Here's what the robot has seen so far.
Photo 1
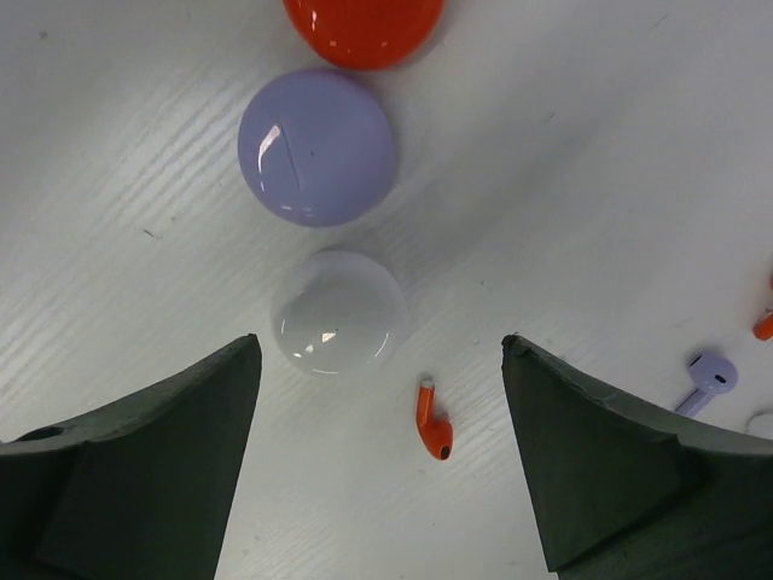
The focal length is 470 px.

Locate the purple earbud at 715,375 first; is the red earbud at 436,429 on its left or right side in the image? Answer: Left
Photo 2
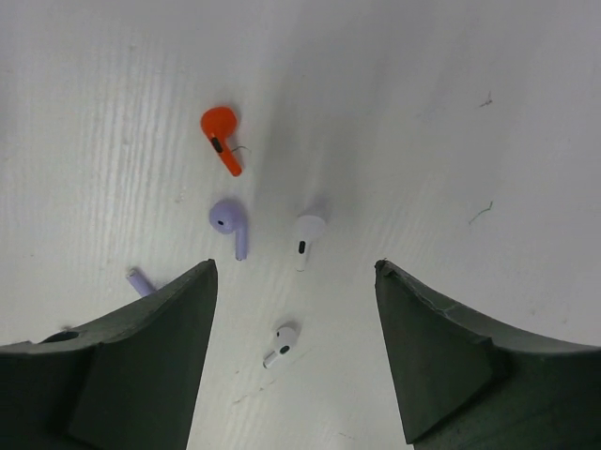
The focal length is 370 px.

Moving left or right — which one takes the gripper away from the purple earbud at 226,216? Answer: Right
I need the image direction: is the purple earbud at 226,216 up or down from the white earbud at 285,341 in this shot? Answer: Up
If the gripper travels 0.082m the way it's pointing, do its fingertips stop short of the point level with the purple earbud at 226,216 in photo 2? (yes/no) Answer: No
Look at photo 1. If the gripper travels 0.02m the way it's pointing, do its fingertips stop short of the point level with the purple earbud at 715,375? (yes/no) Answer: No
